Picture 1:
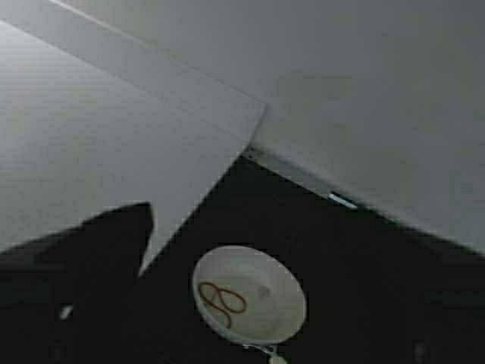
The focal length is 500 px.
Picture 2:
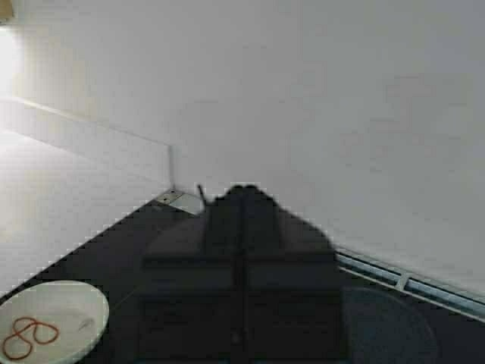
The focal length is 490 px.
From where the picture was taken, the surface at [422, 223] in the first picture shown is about 97.2 cm away.
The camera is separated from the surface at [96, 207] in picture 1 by 69.0 cm.
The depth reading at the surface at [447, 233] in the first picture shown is 96.7 cm.
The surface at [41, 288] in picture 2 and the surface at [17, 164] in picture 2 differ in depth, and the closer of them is the surface at [41, 288] in picture 2.
